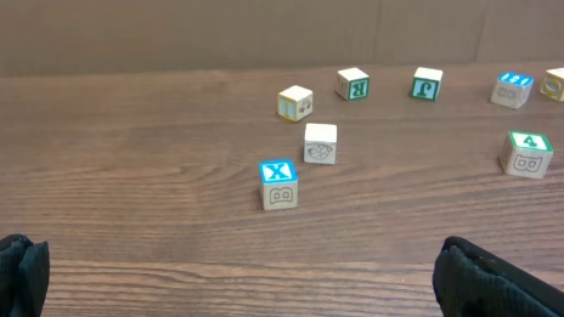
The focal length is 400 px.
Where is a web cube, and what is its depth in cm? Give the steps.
Location: (295, 98)
Endpoints: (294, 86), (294, 120)
Apparent size = 120 - 86 = 34 px
Real size ≈ 4.1 cm
Distance from the camera = focal length × real size / apparent size = 400 × 4.1 / 34 = 48.2 cm
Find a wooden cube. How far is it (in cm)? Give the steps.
Location: (525, 153)
Endpoints: (523, 177), (528, 132)
Apparent size = √((528 - 523)² + (177 - 132)²) = 45 px
Real size ≈ 4.1 cm
Distance from the camera = focal length × real size / apparent size = 400 × 4.1 / 45 = 36.4 cm
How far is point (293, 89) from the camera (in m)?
0.482
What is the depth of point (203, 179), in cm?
39.3
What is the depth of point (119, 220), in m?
0.349
